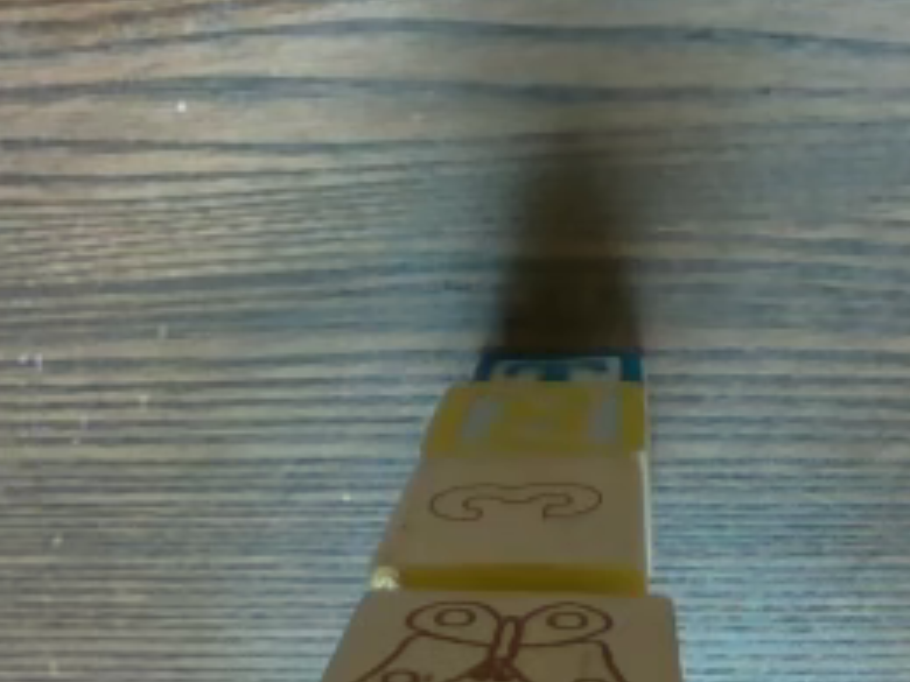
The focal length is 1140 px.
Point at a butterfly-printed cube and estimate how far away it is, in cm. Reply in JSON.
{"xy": [519, 522], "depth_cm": 12.8}
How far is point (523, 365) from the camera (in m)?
0.200
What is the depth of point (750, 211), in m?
0.194
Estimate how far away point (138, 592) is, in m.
0.227
